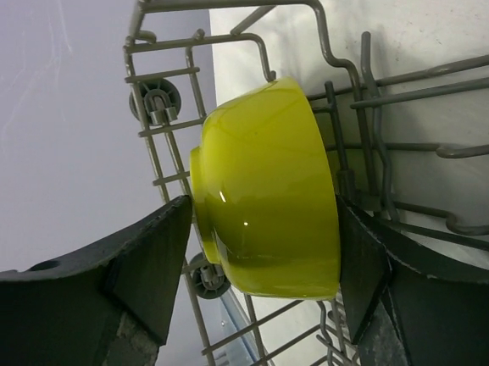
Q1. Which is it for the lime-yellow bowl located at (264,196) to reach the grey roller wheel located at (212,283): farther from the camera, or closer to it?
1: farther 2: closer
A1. 1

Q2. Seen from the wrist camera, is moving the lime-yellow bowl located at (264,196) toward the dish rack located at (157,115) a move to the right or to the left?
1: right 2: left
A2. 2

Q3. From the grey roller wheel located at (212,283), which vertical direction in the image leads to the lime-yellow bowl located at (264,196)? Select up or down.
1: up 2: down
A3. 1

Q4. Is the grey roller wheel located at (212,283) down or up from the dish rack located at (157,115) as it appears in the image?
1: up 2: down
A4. 2

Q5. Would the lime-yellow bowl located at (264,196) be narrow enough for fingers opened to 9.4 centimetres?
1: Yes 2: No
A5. 1

